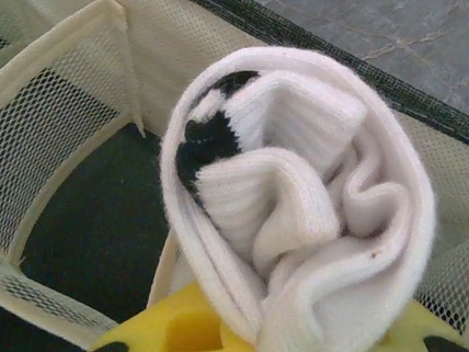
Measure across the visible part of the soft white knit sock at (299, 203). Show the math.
Real span ≈ 4.6 cm
Opposite edges: (217, 62), (378, 338)
Apparent span = sqrt((378 - 217)^2 + (338 - 62)^2) = 320 px
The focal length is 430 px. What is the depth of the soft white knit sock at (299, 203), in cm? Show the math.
Distance from the camera = focal length * real span / apparent span = 430 * 4.6 / 320 = 6.2 cm
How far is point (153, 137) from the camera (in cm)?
19.4
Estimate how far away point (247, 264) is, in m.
0.067
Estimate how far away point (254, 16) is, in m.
0.110
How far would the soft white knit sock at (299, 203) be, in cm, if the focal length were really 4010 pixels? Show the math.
Distance from the camera = focal length * real span / apparent span = 4010 * 4.6 / 320 = 57.6 cm
